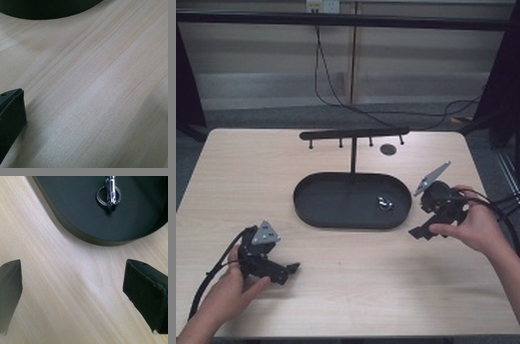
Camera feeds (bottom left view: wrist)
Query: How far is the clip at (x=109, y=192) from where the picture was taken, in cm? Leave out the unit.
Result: 19.0
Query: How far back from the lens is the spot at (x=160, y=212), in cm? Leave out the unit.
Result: 20.6
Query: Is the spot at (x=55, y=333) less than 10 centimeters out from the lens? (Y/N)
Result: N
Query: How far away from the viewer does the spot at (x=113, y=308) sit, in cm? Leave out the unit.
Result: 18.6
